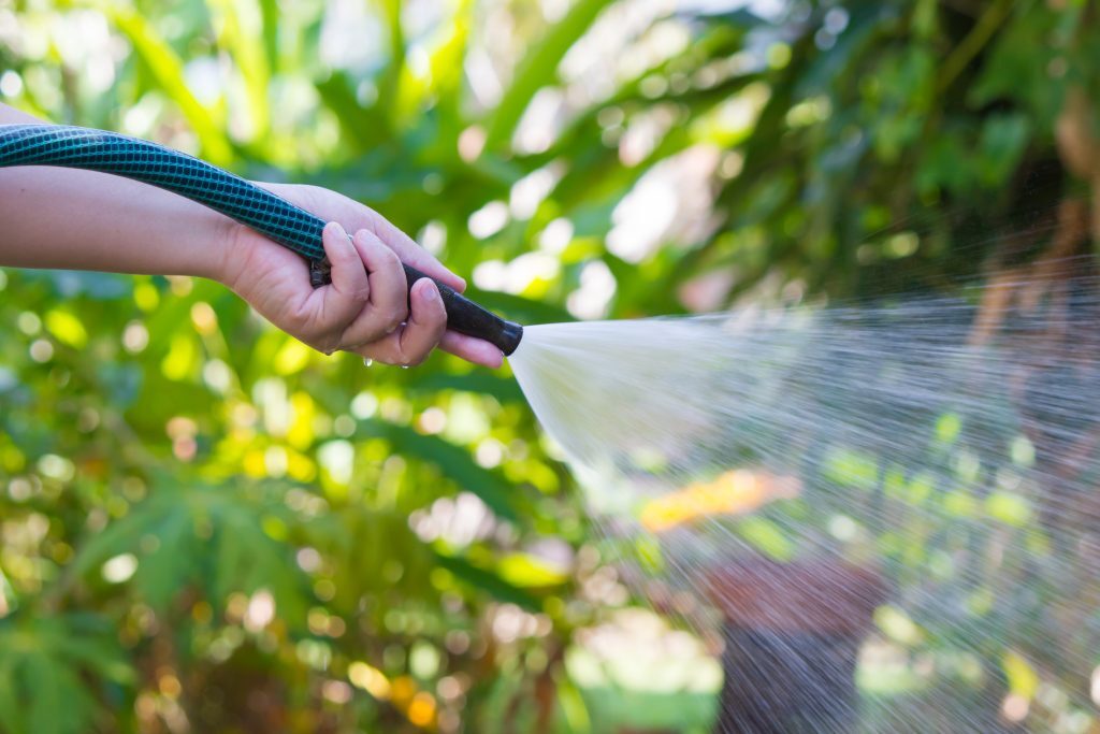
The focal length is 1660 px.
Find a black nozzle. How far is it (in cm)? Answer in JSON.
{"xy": [454, 307], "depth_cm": 93.1}
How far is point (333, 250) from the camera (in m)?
0.902
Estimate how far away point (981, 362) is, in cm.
126.9
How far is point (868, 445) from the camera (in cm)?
119.2
